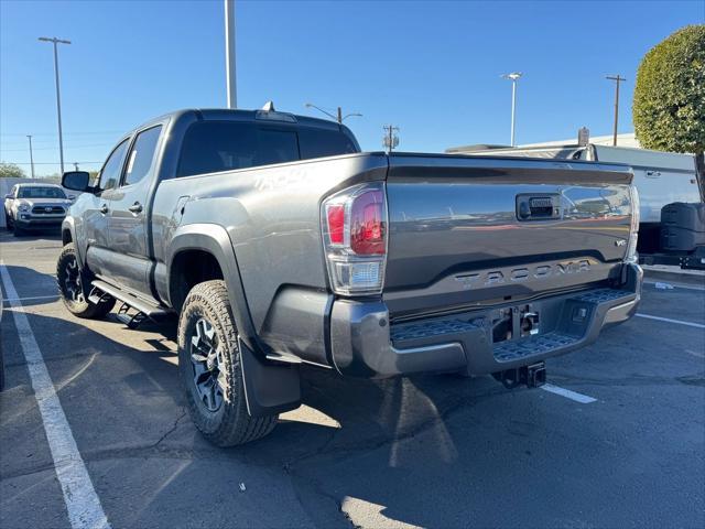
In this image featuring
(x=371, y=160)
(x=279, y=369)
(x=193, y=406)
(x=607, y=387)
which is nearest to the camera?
(x=371, y=160)

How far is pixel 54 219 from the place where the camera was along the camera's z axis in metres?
18.9

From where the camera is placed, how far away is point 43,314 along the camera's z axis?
6.82 m

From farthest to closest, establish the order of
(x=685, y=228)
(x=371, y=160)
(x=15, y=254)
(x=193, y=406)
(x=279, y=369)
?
(x=15, y=254)
(x=685, y=228)
(x=193, y=406)
(x=279, y=369)
(x=371, y=160)

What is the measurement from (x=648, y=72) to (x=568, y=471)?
44.5 ft

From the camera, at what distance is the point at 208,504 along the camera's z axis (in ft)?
9.02

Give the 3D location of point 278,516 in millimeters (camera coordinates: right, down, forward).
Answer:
(-357, 1209, 2643)

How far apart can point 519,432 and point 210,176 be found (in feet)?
8.31

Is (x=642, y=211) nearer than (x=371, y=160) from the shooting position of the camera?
No

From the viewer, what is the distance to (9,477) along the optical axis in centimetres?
299

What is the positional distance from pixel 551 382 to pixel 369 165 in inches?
121

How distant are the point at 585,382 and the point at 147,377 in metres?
3.62

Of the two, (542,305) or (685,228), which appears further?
(685,228)

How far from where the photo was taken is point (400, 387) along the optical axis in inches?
171

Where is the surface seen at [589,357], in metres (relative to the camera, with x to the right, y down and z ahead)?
(2.27, 0.89, 5.26)

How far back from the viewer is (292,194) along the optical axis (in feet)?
8.17

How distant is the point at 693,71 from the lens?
12.8m

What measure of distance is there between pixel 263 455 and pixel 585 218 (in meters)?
2.32

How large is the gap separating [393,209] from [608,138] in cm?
3610

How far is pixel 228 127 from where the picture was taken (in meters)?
4.29

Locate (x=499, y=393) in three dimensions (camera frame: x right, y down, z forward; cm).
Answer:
(113, 100, 424)

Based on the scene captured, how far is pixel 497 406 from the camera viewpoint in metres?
4.02

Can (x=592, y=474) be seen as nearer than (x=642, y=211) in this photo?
Yes
